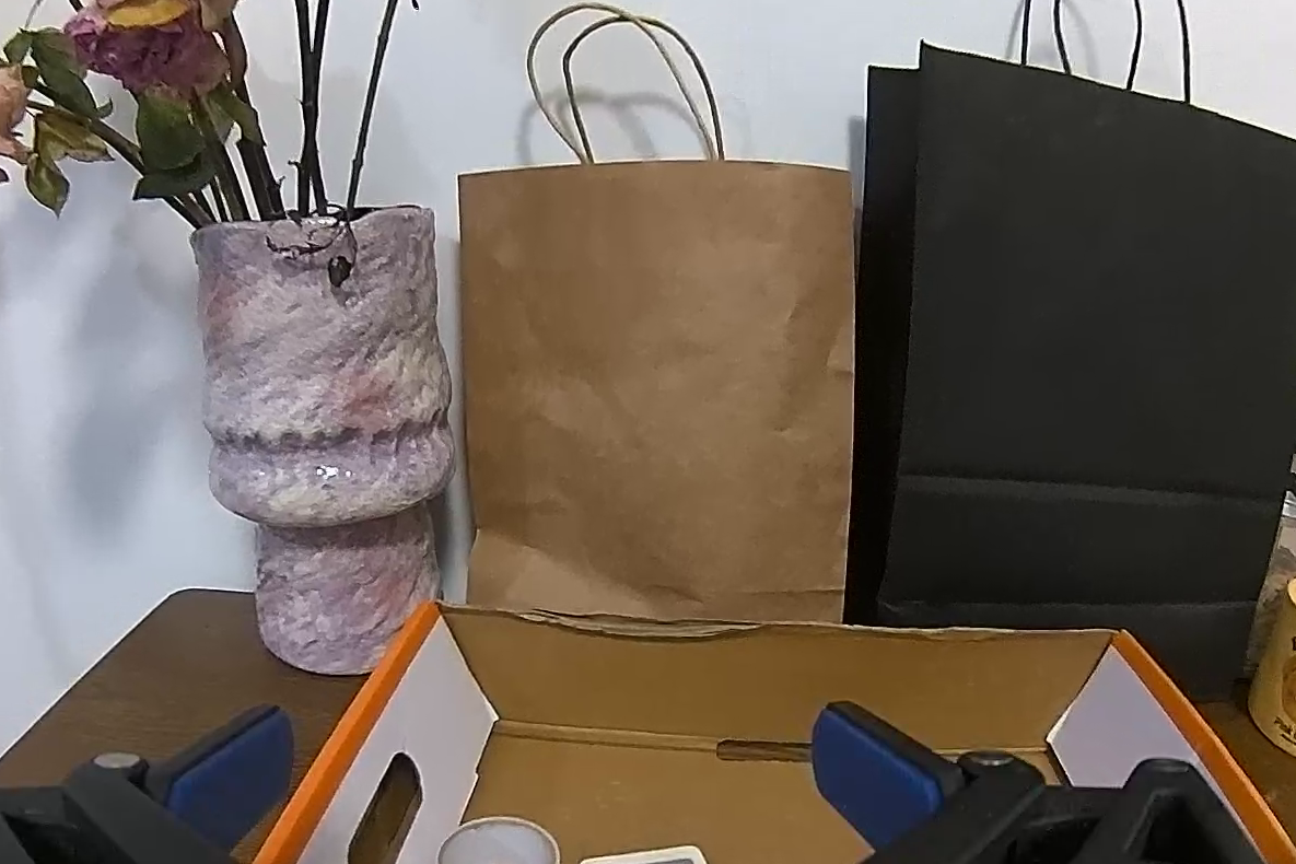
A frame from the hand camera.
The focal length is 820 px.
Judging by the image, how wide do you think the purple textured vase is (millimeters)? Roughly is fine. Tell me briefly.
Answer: roughly 123 mm
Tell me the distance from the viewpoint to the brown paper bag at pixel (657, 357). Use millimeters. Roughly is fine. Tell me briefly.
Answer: Looks like 395 mm.
